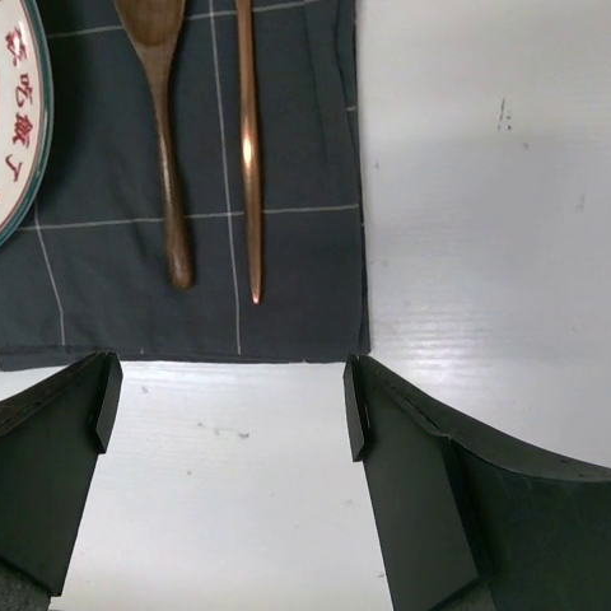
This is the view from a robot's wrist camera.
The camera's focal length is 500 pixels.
[request] need to line the fingers up with the brown spoon at (152, 22), which way, left or right?
[reply] Left.
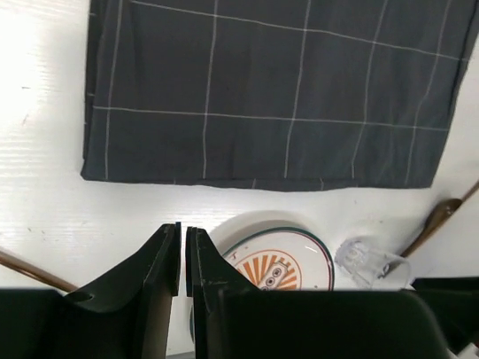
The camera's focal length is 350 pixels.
[request] need to line the fingers up with the cloth at (281, 84), which way, left or right?
[reply] Right.
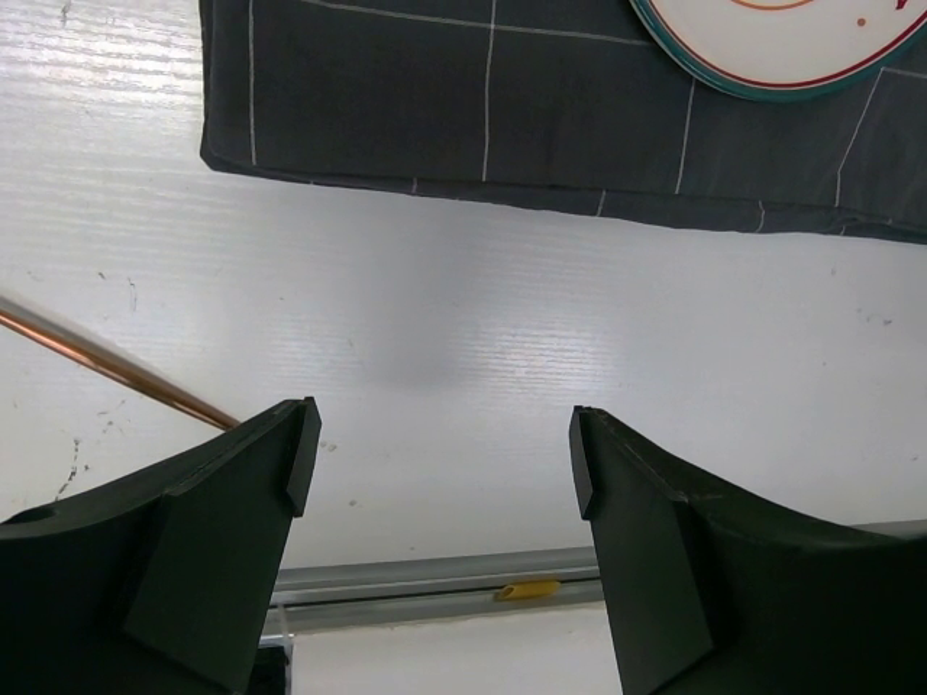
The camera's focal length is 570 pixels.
[request] need to line the fingers up with the thin copper-coloured utensil at (21, 319), which way, left or right?
[reply] Left.
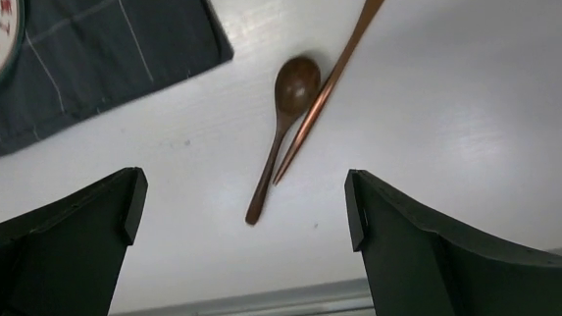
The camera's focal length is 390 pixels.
[request] need to line the fingers up with the brown spoon at (296, 85), which way, left or right?
[reply] Right.
